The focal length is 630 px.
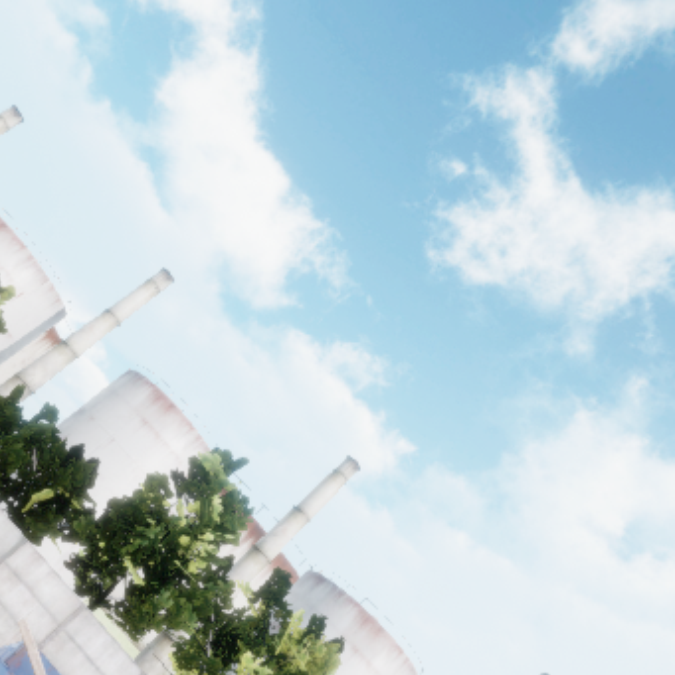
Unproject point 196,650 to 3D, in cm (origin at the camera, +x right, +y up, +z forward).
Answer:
(-556, -1230, 2297)

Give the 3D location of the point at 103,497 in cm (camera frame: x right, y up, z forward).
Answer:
(-1884, -1292, 4749)

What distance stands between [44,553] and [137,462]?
996cm

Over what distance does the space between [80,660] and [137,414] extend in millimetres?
34120

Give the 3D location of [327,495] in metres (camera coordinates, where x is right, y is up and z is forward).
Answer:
(-1.11, -13.56, 52.30)

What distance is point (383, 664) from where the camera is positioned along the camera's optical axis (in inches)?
1910

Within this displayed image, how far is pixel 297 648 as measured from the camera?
75.5 ft

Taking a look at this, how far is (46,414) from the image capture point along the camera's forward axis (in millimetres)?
25403

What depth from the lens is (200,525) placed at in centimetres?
2241

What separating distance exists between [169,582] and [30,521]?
5.71m

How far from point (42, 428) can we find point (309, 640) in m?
13.8

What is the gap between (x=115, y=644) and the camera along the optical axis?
727 inches

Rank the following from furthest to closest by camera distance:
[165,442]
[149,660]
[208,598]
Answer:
[165,442] → [149,660] → [208,598]

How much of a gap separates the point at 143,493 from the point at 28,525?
4.46m

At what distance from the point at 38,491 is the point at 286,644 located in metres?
11.5

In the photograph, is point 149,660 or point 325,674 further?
point 149,660

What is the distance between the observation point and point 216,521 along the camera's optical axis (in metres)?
23.3

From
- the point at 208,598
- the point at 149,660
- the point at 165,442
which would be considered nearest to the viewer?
the point at 208,598

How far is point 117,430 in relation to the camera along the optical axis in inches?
1960

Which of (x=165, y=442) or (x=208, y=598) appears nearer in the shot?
(x=208, y=598)

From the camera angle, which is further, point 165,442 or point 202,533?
point 165,442

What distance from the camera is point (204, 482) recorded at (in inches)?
952

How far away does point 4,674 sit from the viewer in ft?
38.4
